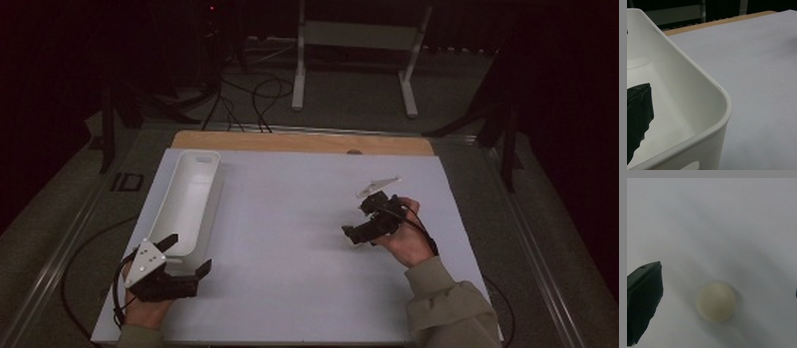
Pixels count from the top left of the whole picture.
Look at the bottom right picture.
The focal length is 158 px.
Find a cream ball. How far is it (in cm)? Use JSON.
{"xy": [716, 301], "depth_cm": 18.1}
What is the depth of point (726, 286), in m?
0.188
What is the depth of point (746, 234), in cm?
21.1
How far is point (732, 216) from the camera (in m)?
0.219
